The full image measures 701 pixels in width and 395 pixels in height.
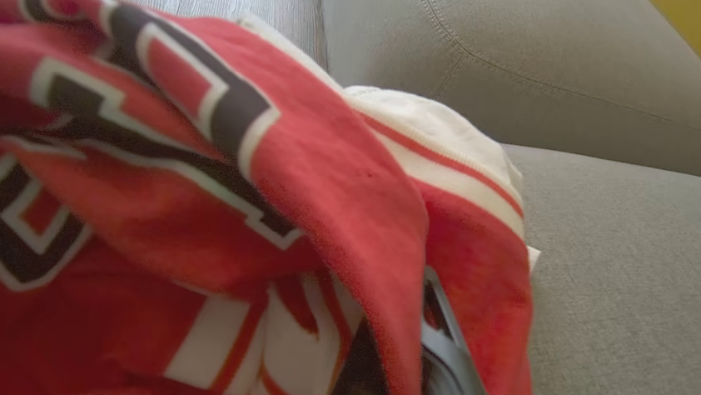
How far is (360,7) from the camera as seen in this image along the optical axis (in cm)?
57.3

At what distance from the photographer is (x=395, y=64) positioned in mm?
448

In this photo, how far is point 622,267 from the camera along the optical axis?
21.8cm

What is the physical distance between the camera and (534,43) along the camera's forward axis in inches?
16.42

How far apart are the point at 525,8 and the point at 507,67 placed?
102mm

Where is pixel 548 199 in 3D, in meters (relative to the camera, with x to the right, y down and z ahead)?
(0.122, 0.001, 0.244)

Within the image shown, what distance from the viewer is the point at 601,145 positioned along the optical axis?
452 mm

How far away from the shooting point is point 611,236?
235 millimetres

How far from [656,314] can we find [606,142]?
312mm

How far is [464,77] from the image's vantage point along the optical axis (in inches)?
15.74

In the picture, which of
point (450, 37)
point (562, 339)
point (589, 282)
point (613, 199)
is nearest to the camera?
point (562, 339)

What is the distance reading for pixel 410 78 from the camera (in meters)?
0.429

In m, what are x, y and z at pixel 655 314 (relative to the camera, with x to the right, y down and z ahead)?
(0.162, 0.062, 0.200)

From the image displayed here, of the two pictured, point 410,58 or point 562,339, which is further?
point 410,58

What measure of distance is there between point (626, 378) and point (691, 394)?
0.040 meters

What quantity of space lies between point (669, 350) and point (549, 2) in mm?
434

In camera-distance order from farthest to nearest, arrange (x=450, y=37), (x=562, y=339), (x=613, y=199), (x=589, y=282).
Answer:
(x=450, y=37) > (x=613, y=199) > (x=589, y=282) > (x=562, y=339)

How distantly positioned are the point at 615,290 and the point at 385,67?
0.336 meters

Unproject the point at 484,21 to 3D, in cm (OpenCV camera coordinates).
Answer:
(13.8, -18.2, 42.0)

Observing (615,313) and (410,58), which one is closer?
(615,313)

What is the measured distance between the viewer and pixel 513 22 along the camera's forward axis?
426 millimetres

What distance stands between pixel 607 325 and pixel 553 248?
0.153 ft

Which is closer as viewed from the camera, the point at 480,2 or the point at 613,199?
the point at 613,199
